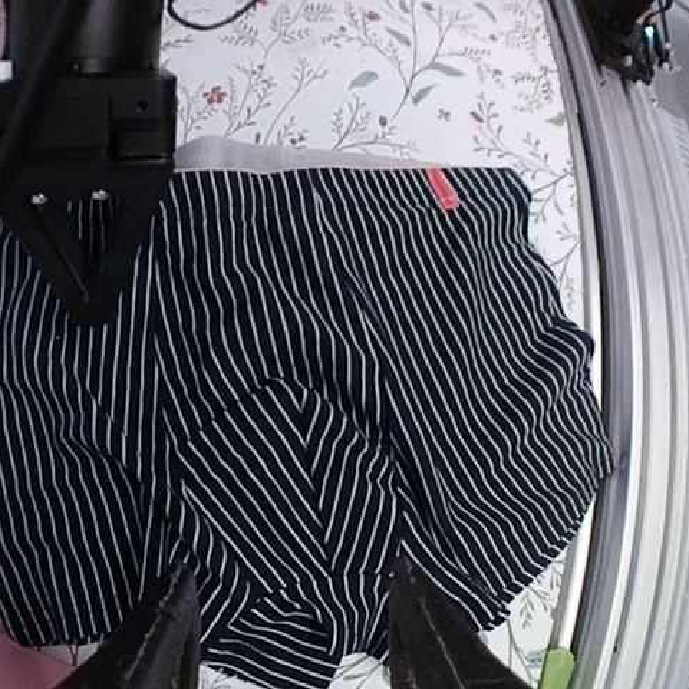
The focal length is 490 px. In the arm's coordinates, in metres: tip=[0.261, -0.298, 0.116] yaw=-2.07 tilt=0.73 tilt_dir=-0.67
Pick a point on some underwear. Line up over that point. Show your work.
Underwear: pixel (333, 383)
Spot straight below the gripper: (257, 529)
Offset right in the picture ≈ 0.034 m
Offset up in the picture ≈ 0.063 m
Picture right, in the arm's axes = (cos(yaw), sin(yaw)) = (cos(-2.07), sin(-2.07)) = (-0.479, -0.878)
Picture up, in the arm's axes = (-sin(yaw), cos(yaw)) = (0.878, -0.479)
Move = offset right × picture right + offset up × picture up = 0.034 × (-0.479, -0.878) + 0.063 × (0.878, -0.479) = (0.039, -0.060) m
Goal = tip + move = (0.261, -0.298) + (0.039, -0.060) = (0.300, -0.358) m
Length of the move = √(0.039² + (-0.060)²) = 0.072 m
Lined up already (within 0.02 m)? 0.072 ≥ 0.02, so no
